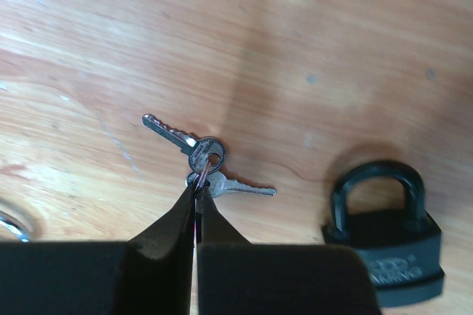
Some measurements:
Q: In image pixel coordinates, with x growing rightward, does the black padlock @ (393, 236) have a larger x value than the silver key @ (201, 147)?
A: Yes
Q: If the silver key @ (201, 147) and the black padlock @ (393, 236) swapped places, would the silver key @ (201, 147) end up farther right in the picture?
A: Yes
